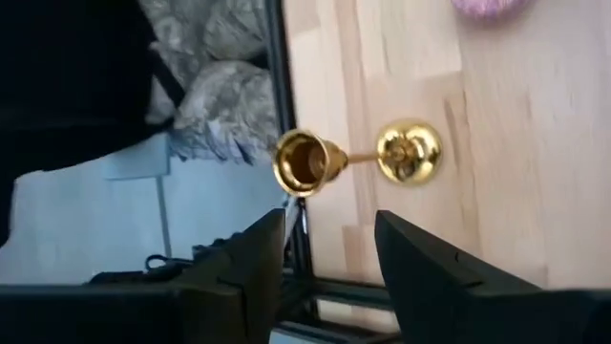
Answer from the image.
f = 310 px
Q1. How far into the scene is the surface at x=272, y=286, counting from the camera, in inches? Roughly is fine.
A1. 3

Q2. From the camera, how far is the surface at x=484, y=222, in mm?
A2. 278

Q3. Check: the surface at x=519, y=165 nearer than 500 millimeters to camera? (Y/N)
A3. Y

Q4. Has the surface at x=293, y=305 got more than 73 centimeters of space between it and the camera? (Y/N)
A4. N

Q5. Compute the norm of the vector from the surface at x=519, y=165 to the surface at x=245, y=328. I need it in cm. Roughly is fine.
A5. 28

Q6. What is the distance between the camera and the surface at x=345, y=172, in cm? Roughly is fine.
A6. 35

